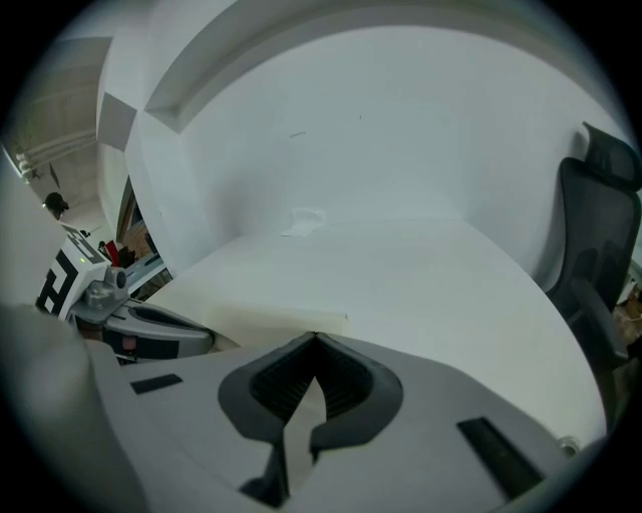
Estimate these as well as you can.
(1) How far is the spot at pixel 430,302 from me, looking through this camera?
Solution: The camera is 160mm from the spot at pixel 430,302.
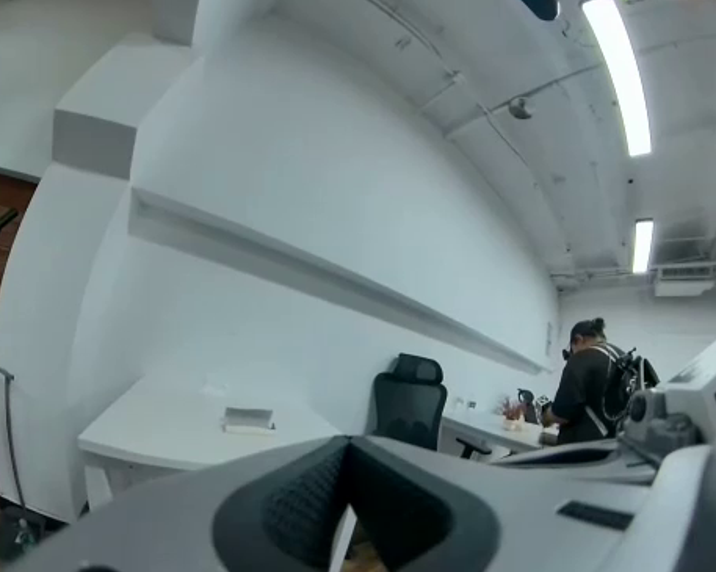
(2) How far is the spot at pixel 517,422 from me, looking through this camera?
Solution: The camera is 1438mm from the spot at pixel 517,422.
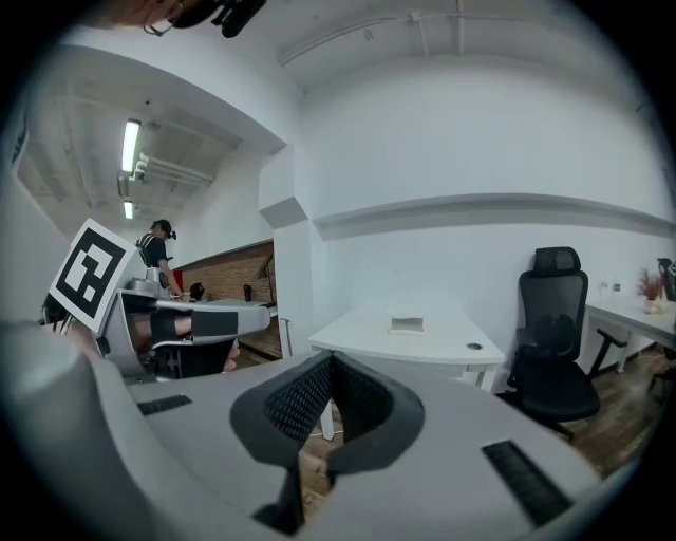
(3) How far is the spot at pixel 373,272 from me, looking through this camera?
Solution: The camera is 1157mm from the spot at pixel 373,272.
